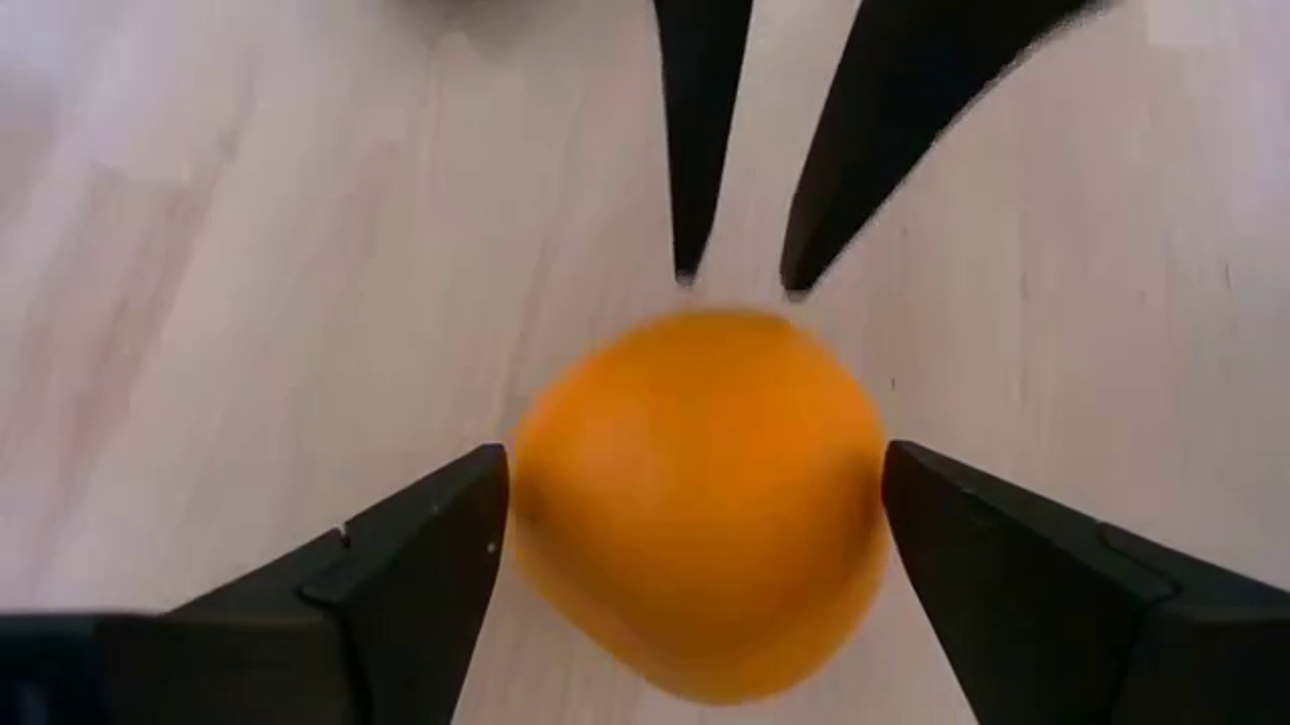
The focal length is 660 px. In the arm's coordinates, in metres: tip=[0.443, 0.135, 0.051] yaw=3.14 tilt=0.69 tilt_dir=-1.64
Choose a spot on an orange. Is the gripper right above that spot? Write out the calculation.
Orange: pixel (700, 524)
Going straight down, the gripper lands at: (705, 469)
Error right in the picture ≈ -0.003 m
Error up in the picture ≈ -0.009 m
Picture right, in the arm's axes = (cos(yaw), sin(yaw)) = (cos(3.14), sin(3.14)) = (-1.000, 0.002)
Picture up, in the arm's axes = (-sin(yaw), cos(yaw)) = (-0.002, -1.000)
Move = error right · picture right + error up · picture up = -0.003 · (-1.000, 0.002) + (-0.009) · (-0.002, -1.000) = (0.003, 0.009) m
Target = tip + move = (0.443, 0.135) + (0.003, 0.009) = (0.446, 0.144) m
Distance to move = √(0.003² + 0.009²) = 0.009 m
Lined up (within 0.02 m)? 0.009 < 0.02, so yes
